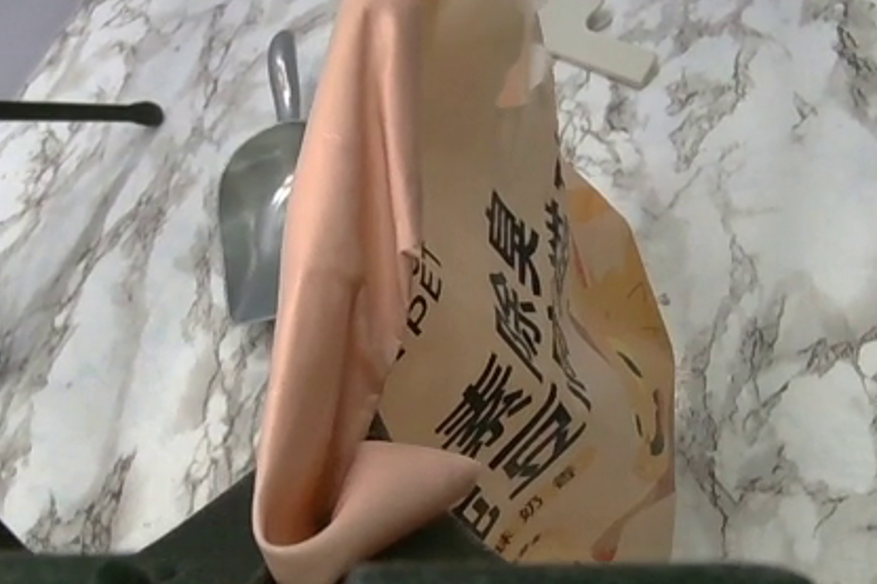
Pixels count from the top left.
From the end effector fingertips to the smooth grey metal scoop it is 39 cm.
